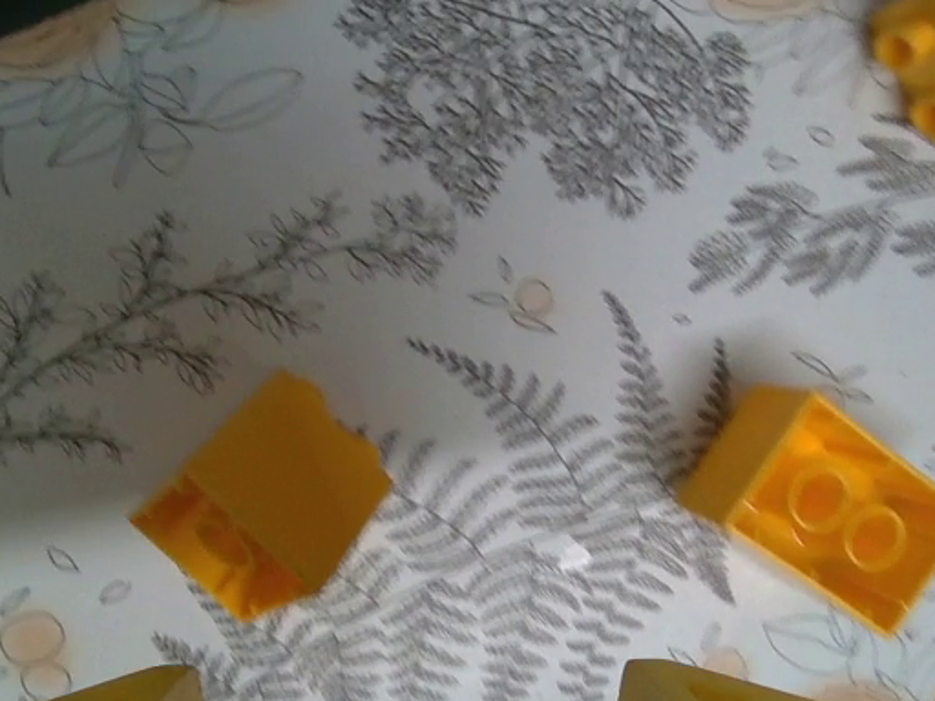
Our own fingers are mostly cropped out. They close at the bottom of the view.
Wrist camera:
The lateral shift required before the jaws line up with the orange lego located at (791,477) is 7.7 centimeters right.
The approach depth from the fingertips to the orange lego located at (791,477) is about 5.4 centimeters.
